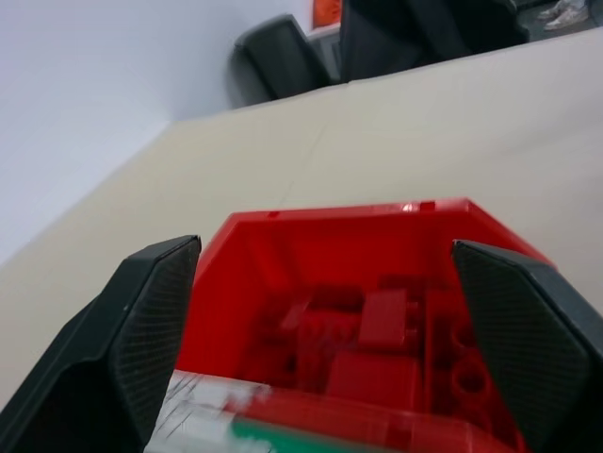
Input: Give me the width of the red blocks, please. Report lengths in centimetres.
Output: 2.7 centimetres.
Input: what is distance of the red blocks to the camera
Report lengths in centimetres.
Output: 17.5 centimetres.
